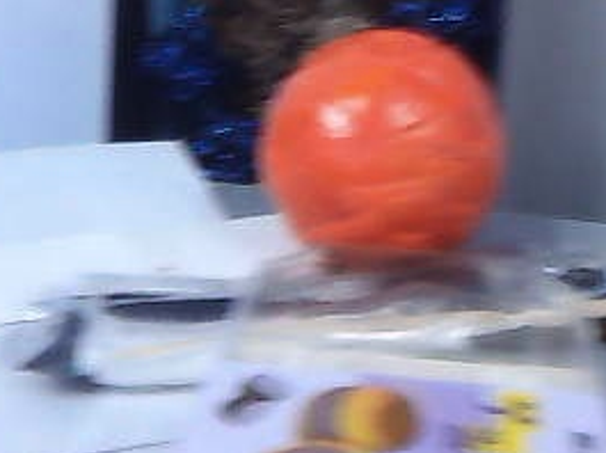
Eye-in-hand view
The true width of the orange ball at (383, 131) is 7.6 cm.
